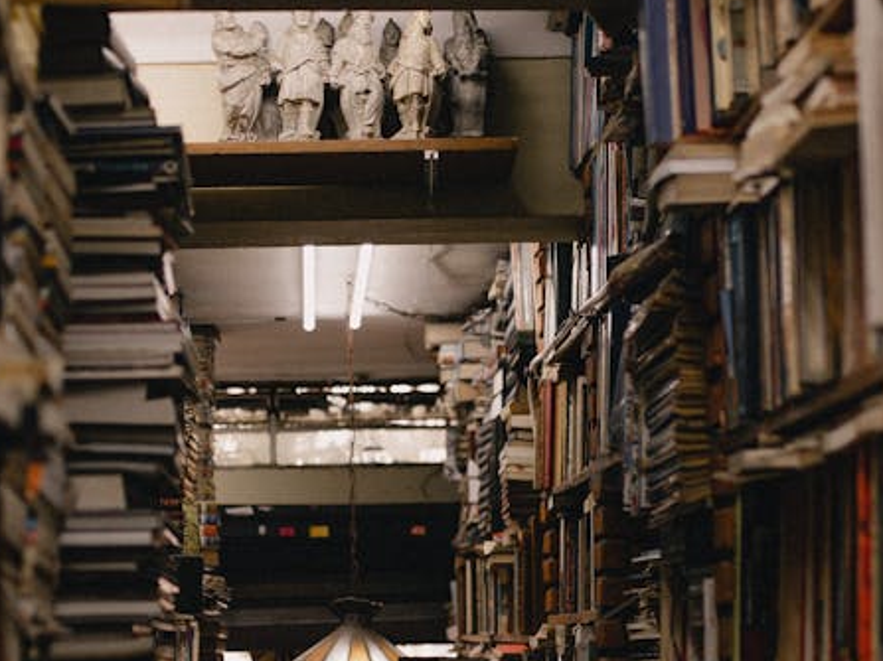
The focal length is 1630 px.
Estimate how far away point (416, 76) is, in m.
4.793
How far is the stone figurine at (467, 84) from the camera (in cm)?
484.8
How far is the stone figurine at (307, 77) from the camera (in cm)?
487.9
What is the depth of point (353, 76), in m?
4.855
